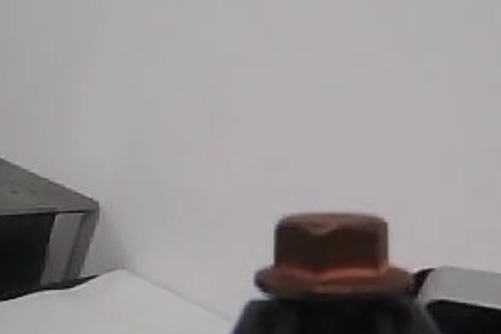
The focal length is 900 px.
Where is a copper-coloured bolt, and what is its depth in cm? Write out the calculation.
Position in the image: (329, 256)
Endpoints: (334, 213), (334, 296)
Size in pixels = 296 - 213 = 83 px
Actual size ≈ 1.0 cm
Distance = focal length * actual size / size in pixels = 900 * 1.0 / 83 = 10.8 cm
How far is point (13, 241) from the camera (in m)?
0.802
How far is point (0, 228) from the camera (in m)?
0.781
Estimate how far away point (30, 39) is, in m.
0.953
